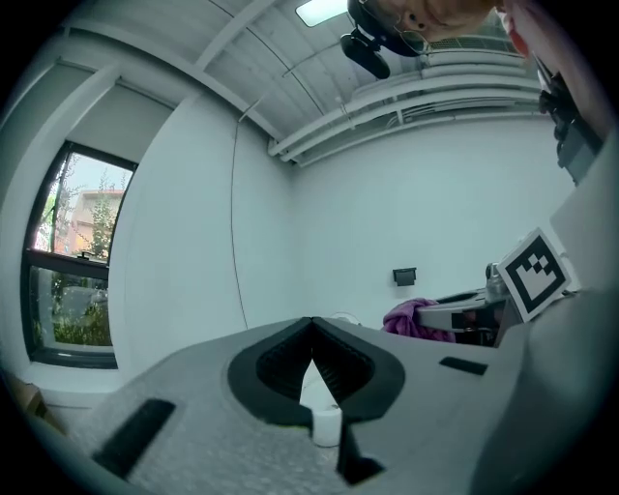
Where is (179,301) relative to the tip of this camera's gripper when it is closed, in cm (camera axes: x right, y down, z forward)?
(-78.3, 26.7, 55.8)

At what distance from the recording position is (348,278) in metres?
1.31

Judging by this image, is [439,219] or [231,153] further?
[231,153]

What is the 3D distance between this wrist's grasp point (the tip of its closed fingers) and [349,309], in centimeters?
130.6

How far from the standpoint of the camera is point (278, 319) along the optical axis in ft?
4.33

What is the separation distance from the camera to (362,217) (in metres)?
1.33

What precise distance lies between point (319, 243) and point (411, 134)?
61.39 inches

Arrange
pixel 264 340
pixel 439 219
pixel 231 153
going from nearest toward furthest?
pixel 264 340, pixel 439 219, pixel 231 153

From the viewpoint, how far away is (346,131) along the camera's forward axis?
1.60 meters

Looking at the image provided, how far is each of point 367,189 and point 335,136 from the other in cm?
100.9

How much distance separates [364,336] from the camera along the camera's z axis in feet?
0.26

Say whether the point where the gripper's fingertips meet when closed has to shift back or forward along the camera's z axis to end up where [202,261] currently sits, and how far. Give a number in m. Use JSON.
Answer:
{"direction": "forward", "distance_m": 0.733}

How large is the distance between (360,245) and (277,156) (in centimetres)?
152.3

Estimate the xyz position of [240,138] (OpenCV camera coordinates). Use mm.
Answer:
(-714, -1115, 1213)

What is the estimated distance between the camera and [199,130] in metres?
0.84

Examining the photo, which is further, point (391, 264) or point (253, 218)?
point (253, 218)

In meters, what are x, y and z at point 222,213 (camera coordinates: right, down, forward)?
(-0.672, -0.264, 1.017)

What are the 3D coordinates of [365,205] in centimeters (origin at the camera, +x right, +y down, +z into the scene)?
(52.8, -40.4, 133.0)

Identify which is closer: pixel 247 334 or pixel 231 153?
pixel 247 334

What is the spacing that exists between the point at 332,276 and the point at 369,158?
1313 millimetres

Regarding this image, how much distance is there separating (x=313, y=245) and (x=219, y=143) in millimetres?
1349

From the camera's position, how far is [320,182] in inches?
65.38

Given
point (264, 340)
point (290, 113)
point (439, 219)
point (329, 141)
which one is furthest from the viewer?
point (329, 141)

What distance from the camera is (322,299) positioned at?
141.3 centimetres

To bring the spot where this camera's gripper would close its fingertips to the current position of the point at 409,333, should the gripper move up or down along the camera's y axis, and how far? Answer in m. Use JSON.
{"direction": "down", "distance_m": 0.067}

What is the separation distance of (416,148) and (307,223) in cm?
142.2

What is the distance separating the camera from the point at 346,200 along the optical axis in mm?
1441
